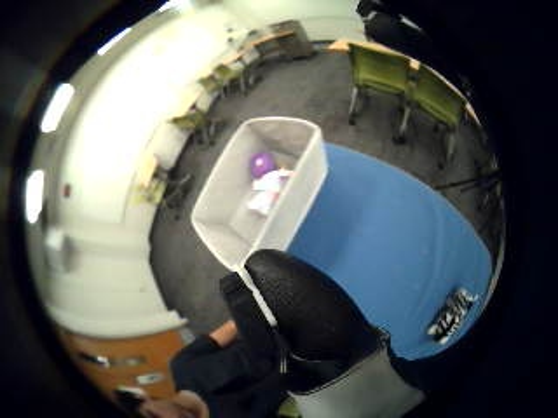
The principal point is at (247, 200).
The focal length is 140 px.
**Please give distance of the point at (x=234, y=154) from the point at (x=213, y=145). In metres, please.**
About 1.86 m

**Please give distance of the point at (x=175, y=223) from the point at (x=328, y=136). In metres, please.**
About 2.43 m

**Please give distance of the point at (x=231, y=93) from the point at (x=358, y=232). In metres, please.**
About 3.16 m

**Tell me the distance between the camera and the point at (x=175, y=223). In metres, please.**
About 2.07 m

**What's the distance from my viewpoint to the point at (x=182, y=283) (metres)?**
About 1.67 m

